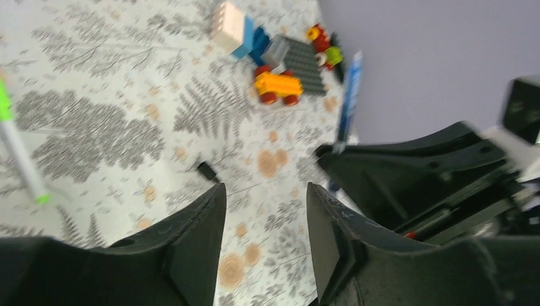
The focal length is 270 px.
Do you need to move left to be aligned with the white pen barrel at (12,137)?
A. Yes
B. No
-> A
